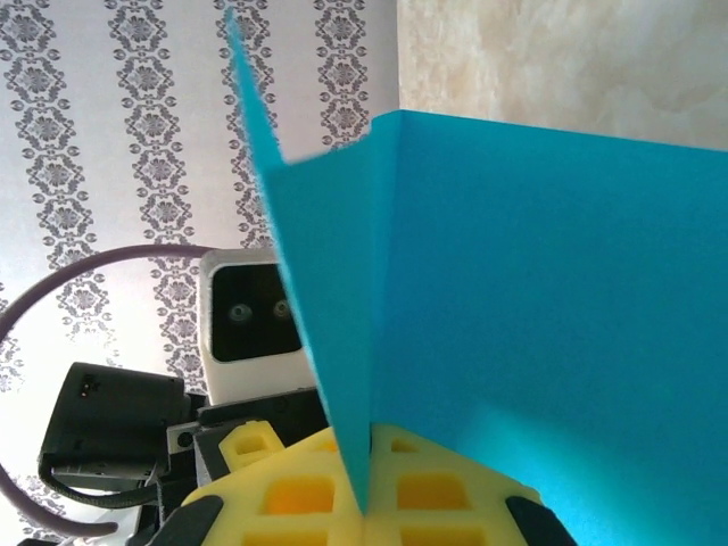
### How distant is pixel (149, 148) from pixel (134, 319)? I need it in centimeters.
24.9 centimeters

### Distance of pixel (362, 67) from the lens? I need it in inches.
24.9 inches

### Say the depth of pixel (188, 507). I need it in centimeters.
6.2 centimeters

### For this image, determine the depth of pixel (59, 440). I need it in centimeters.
20.7 centimeters

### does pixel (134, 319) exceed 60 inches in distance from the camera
No

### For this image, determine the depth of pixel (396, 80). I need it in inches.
25.4 inches

